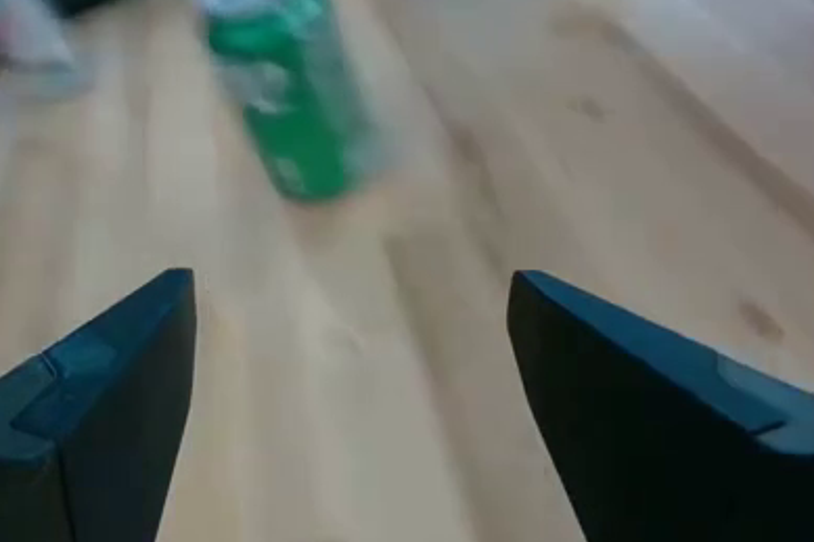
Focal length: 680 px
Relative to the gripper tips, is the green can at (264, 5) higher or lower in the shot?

In the shot, the green can at (264, 5) appears higher than the gripper tips.

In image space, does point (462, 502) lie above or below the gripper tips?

Point (462, 502) appears below the gripper tips in the shot.

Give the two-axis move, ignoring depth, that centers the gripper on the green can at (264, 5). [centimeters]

Needs 3.0 centimeters left and 2.7 centimeters up to point at the green can at (264, 5).

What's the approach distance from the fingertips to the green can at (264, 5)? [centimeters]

21.1 centimeters forward.

